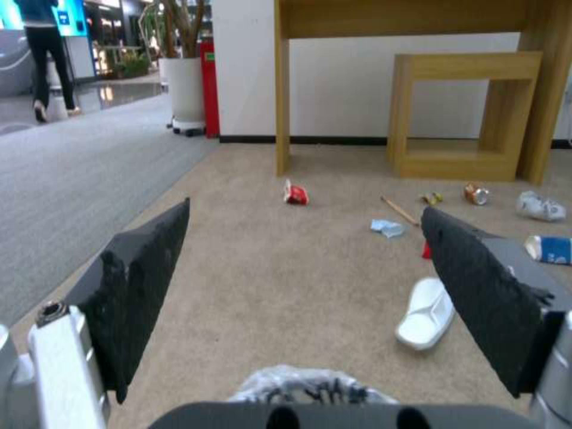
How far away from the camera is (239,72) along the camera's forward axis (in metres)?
2.026

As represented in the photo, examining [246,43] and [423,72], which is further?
[246,43]

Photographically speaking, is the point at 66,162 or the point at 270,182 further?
the point at 66,162

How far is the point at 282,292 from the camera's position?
819 millimetres

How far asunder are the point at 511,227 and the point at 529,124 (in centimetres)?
64.6

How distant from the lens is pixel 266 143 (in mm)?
2136

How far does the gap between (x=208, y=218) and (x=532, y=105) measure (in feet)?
5.377

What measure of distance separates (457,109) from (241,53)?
1.499 metres

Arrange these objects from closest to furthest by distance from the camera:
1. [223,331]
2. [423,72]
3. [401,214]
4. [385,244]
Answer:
[223,331]
[385,244]
[401,214]
[423,72]

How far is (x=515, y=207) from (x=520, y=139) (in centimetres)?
35.5

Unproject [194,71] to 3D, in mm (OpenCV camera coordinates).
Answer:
(-707, -837, 2211)

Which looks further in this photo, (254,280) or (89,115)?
(89,115)

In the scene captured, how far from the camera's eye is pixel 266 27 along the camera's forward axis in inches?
75.66

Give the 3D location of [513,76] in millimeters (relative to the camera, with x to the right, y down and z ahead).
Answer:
(1070, -492, 1333)

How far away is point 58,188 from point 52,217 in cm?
35.1

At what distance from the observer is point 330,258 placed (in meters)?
0.947

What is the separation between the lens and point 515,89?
142.2 centimetres

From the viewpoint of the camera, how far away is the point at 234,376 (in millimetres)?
610

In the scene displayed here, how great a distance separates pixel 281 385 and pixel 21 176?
2120mm

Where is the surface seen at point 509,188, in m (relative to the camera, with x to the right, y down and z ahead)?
(1.085, -0.100, 1.379)

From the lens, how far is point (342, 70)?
77.08 inches

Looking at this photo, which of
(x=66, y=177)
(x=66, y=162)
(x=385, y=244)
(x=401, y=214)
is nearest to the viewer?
(x=385, y=244)

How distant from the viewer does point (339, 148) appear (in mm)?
2012
